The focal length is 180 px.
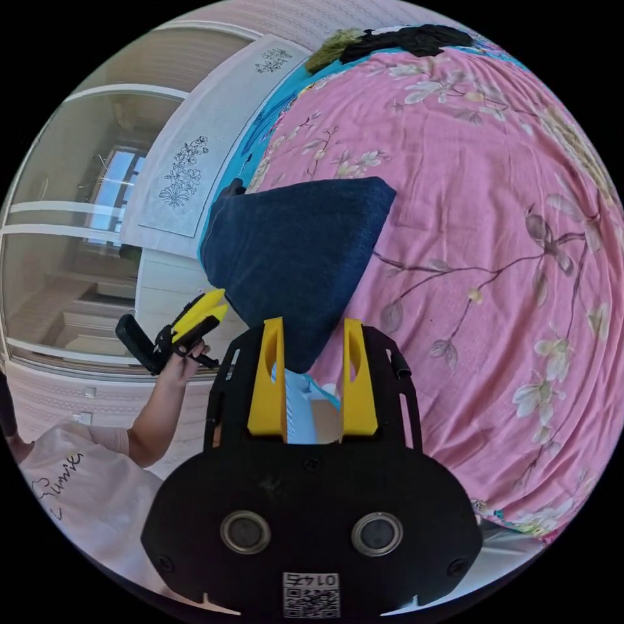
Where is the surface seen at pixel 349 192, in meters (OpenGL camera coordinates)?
(0.037, 0.119, -0.159)

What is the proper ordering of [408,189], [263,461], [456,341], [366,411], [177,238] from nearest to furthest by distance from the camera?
[263,461]
[366,411]
[456,341]
[408,189]
[177,238]

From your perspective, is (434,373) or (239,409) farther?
(434,373)

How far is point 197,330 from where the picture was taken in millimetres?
250

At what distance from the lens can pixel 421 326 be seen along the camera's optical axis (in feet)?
0.40

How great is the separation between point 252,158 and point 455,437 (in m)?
0.97

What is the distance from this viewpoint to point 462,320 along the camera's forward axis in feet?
0.34

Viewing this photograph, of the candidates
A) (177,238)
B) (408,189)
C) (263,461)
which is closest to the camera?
(263,461)

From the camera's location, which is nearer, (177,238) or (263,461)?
(263,461)

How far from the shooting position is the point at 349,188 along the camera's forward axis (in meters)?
0.16

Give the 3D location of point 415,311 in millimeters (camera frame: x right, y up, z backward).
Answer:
(79, 1, -127)

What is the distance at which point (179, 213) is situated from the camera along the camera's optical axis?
29.52 inches

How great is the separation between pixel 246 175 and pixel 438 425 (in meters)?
0.86

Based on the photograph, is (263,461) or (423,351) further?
(423,351)

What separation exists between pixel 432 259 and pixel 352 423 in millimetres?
133

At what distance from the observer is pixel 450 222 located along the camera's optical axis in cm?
11.7

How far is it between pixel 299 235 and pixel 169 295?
4.148ft

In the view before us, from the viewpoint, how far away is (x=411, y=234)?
13.9 cm

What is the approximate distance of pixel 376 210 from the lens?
0.480 ft

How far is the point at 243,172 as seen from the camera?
24.36 inches

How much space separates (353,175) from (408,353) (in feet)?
0.71

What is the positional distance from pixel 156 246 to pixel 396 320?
115.7 cm

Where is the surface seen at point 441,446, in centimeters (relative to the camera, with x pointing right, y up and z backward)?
(10.0, -10.3, -9.6)
